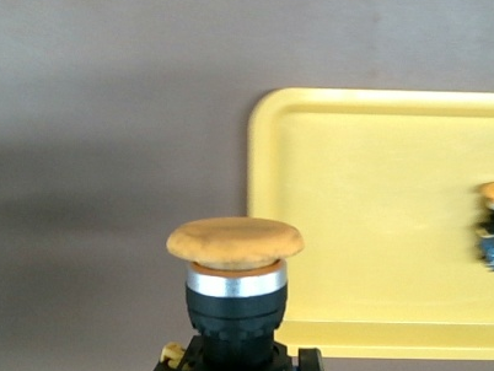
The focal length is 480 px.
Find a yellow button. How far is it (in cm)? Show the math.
Pixel: (235, 241)
Opposite edges: (166, 243), (302, 243)
Span in pixels = 302 − 166 = 136 px
Actual span ≈ 4.2 cm
Distance = focal length × actual span ÷ span in pixels = 480 × 4.2 ÷ 136 = 14.8 cm
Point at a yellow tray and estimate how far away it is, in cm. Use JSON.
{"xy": [376, 173], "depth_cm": 45.1}
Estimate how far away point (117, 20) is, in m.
0.41
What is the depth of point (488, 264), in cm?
45.5
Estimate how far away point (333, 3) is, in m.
0.41
